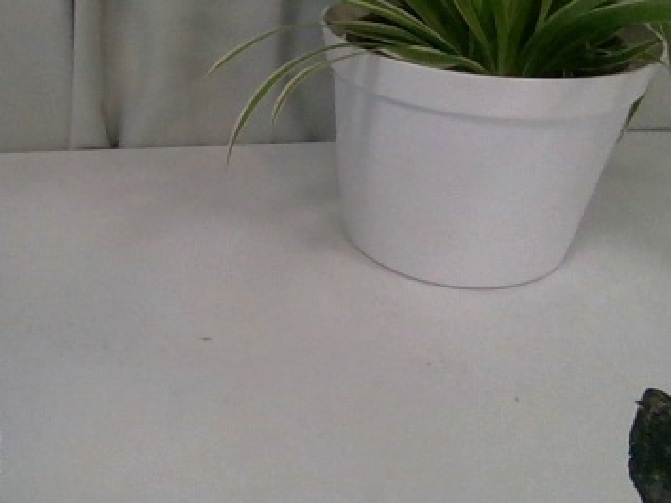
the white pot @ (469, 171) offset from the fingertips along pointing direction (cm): 28.3
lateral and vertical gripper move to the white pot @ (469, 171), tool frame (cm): right 11.3, down 9.8
